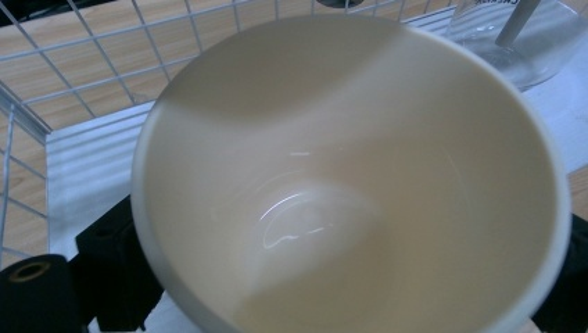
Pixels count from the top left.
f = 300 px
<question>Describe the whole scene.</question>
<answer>A large, empty, smooth-sided vessel fills most of the view, seen from above with its open mouth facing the camera. Black gripper parts show at the left and right edges. Behind it are a white wire rack or basket, a white surface, light wood and a clear container.</answer>
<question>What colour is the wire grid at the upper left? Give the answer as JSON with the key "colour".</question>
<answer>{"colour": "white"}</answer>
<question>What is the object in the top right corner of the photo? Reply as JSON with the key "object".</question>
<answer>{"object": "clear glass or plastic container"}</answer>
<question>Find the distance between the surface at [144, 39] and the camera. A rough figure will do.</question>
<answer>roughly 25 centimeters</answer>
